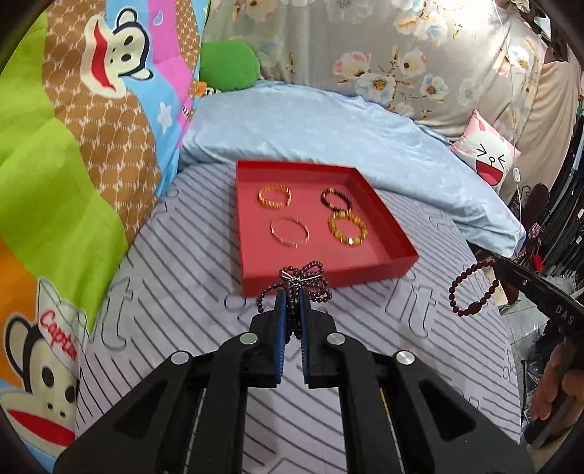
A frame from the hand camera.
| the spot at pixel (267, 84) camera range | 90.0cm |
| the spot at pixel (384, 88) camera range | 92.7cm |
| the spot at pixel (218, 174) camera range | 41.1cm |
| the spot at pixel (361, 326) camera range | 25.1cm |
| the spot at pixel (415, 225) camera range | 41.8cm |
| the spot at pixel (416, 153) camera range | 67.8cm |
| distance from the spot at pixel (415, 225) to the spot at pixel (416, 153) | 42.4cm |
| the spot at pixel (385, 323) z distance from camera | 25.7cm |
